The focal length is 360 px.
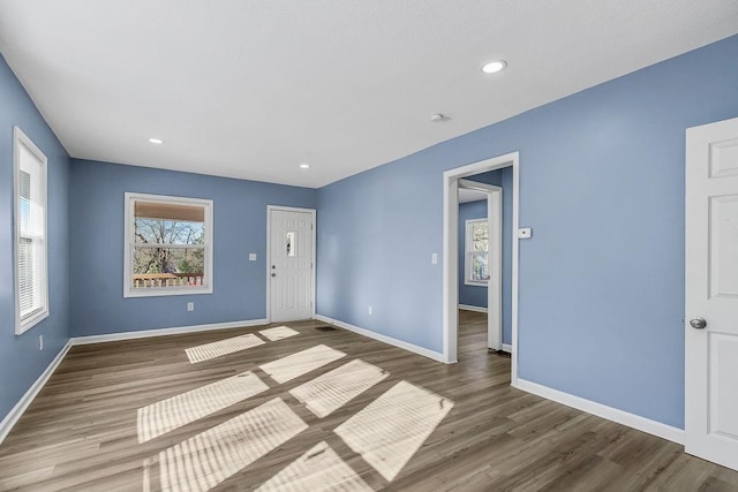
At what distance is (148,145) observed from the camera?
4.45 m

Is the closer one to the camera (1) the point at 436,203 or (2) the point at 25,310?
(2) the point at 25,310

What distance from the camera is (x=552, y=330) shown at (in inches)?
124

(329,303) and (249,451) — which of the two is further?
(329,303)

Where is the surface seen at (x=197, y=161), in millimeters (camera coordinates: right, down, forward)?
(-2457, -1208, 5207)

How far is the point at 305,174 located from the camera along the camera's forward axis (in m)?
5.96

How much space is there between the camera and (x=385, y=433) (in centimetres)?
254

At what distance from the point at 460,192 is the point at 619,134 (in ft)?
15.0

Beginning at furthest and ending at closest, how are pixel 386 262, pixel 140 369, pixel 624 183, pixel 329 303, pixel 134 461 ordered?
1. pixel 329 303
2. pixel 386 262
3. pixel 140 369
4. pixel 624 183
5. pixel 134 461

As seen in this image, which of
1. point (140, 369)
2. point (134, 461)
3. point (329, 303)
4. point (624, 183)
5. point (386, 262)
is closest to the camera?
point (134, 461)

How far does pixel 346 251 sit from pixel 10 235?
13.9 feet

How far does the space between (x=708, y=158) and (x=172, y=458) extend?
374 cm

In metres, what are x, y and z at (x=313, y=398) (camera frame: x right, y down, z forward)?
(-0.49, 1.33, 3.17)

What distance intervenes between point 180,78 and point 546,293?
347 cm

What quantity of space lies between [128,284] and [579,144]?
5932 millimetres

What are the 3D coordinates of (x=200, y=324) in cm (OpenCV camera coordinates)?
(-273, 127, 587)

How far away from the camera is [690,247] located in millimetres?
2268

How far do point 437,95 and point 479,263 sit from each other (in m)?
6.09

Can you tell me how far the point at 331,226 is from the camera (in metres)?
6.64

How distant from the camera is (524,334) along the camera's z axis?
3.36 meters

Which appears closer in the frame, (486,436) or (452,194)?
(486,436)

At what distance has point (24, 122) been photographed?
9.66ft

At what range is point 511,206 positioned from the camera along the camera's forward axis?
4.87m
